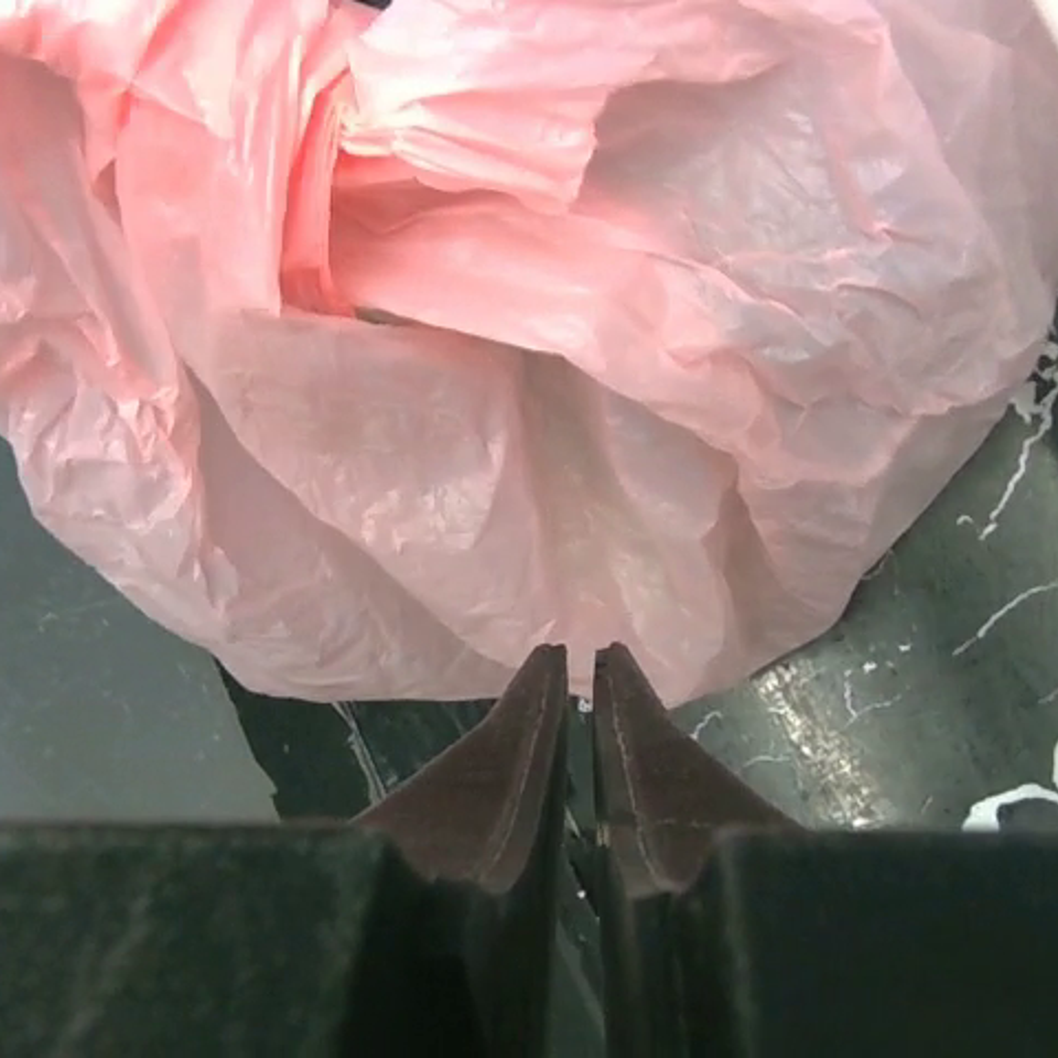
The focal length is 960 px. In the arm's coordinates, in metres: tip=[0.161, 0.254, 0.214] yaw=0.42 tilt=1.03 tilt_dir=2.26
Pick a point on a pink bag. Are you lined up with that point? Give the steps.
Pink bag: at (481, 320)
Where the gripper would land, going straight down: (810, 643)
Error right in the image ~ -0.008 m
Error up in the image ~ 0.051 m
Image right, in the arm's axes = (cos(yaw), sin(yaw)) = (cos(0.42), sin(0.42)) = (0.913, 0.408)
Image up, in the arm's axes = (-sin(yaw), cos(yaw)) = (-0.408, 0.913)
Move = error right * image right + error up * image up = -0.008 * (0.913, 0.408) + 0.051 * (-0.408, 0.913) = (-0.028, 0.043) m
Target = tip + move = (0.161, 0.254) + (-0.028, 0.043) = (0.133, 0.297) m
Length of the move = sqrt((-0.028)**2 + 0.043**2) = 0.051 m
Lined up (within 0.02 m)? 0.051 >= 0.02, so no
